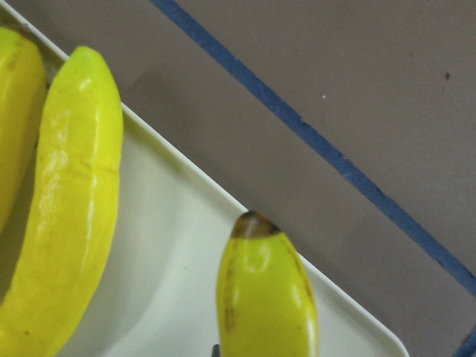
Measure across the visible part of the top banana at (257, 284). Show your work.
True size ≈ 3.8 cm
Opposite edges: (217, 286), (309, 283)
Size in the image = √((309 - 217)² + (286 - 283)²) = 92 px
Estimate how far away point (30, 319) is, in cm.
14.9
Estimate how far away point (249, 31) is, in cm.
20.8
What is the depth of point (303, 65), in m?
0.210
